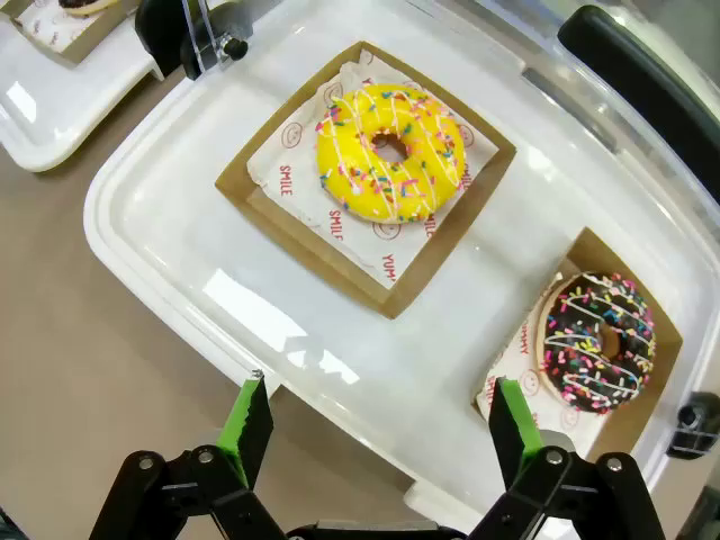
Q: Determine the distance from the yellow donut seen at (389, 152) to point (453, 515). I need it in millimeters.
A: Close to 230 millimeters.
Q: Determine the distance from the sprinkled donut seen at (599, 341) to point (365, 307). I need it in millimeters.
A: Close to 149 millimeters.
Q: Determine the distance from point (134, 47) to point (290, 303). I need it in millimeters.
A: Close to 241 millimeters.
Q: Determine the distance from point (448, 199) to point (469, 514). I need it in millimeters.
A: Close to 199 millimeters.
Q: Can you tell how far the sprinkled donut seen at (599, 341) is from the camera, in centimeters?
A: Estimated at 22.0 centimeters.
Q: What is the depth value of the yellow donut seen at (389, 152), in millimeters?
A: The yellow donut seen at (389, 152) sits about 249 millimeters away.
